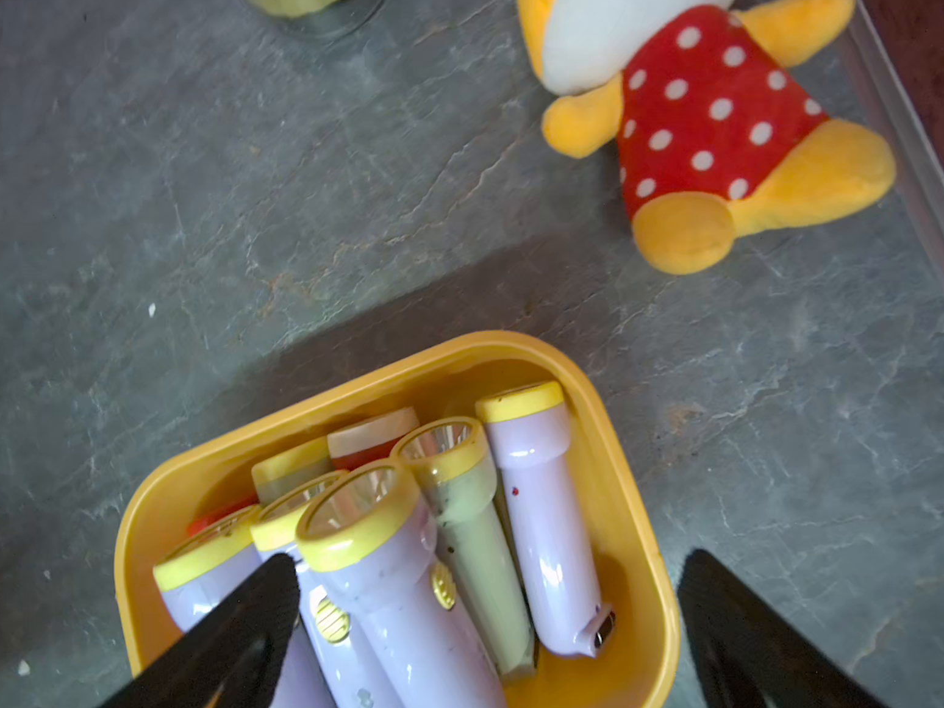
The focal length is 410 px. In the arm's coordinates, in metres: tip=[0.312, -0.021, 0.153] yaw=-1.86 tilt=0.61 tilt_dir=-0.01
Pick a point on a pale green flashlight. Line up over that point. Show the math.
Pale green flashlight: at (468, 526)
Going straight down, the gripper lands at: (526, 487)
Offset right in the image ~ -0.024 m
Offset up in the image ~ -0.013 m
Image right, in the arm's axes = (cos(yaw), sin(yaw)) = (cos(-1.86), sin(-1.86)) = (-0.285, -0.958)
Image up, in the arm's axes = (-sin(yaw), cos(yaw)) = (0.958, -0.285)
Move = offset right * image right + offset up * image up = -0.024 * (-0.285, -0.958) + (-0.013) * (0.958, -0.285) = (-0.006, 0.027) m
New position = tip + move = (0.312, -0.021) + (-0.006, 0.027) = (0.306, 0.006) m
Distance to move = sqrt((-0.006)**2 + 0.027**2) = 0.028 m
Lined up already (within 0.02 m)? 0.028 >= 0.02, so no
